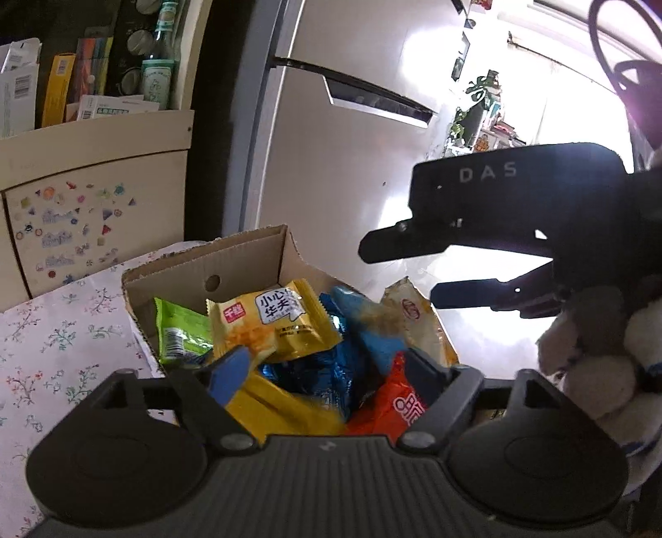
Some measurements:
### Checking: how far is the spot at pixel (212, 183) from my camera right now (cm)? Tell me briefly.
The distance from the camera to the spot at pixel (212, 183) is 48.7cm.

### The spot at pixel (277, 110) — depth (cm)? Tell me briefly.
The spot at pixel (277, 110) sits 34.4cm from the camera.

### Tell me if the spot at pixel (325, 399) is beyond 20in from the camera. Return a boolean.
false

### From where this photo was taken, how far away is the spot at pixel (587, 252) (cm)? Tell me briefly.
The spot at pixel (587, 252) appears at a camera distance of 7.3cm.

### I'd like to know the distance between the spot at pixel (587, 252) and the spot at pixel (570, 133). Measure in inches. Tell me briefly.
The 3D distance between the spot at pixel (587, 252) and the spot at pixel (570, 133) comes to 194.8in.

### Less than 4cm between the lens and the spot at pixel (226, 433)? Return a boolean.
false

